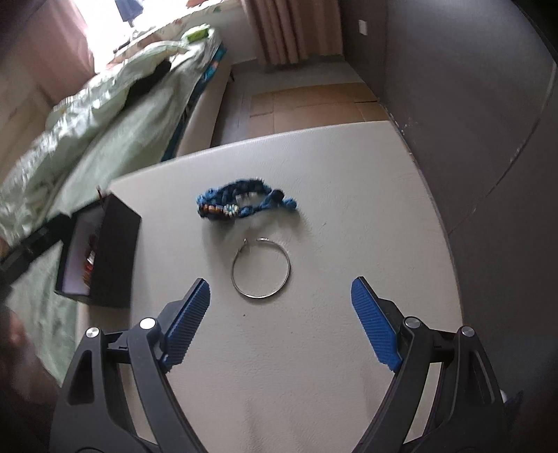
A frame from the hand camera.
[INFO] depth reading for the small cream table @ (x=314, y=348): 138 mm.
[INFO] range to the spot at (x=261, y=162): 231 mm.
